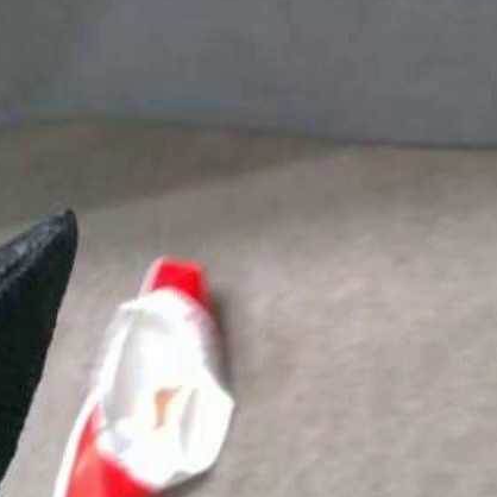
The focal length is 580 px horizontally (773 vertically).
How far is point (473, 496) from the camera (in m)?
0.349
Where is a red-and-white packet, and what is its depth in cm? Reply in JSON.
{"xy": [152, 423], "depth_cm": 41.0}
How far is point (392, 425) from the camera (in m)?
0.386
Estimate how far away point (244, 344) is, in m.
0.453
